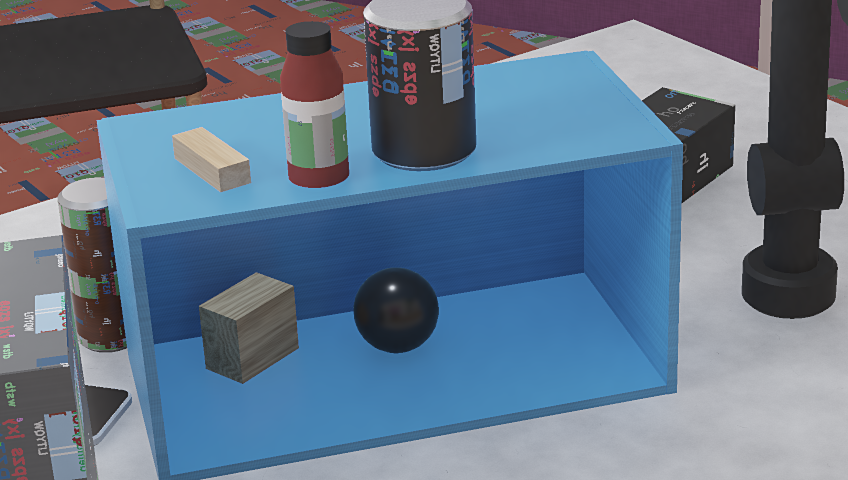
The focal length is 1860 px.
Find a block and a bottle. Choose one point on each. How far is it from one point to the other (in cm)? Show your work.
Block: at (249, 327), depth ≈ 141.1 cm
Bottle: at (313, 108), depth ≈ 124.1 cm
Difference across the image ≈ 16.5 cm
Depth difference = 141.1 - 124.1 = 17.0 cm
Distance = √(difference across the image² + depth difference²) = √(16.5² + 17.0²) = 23.7 cm
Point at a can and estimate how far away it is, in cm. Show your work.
Pixel: (420, 82)
Edges: (368, 86), (474, 83)
Apparent size = √((474 - 368)² + (86 - 83)²) = 106 px
Real size ≈ 7.3 cm
Depth = focal length × real size / apparent size = 1860 × 7.3 / 106 = 128.1 cm
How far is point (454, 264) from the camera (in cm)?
152.1
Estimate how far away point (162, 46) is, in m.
3.416
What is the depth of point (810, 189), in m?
1.444
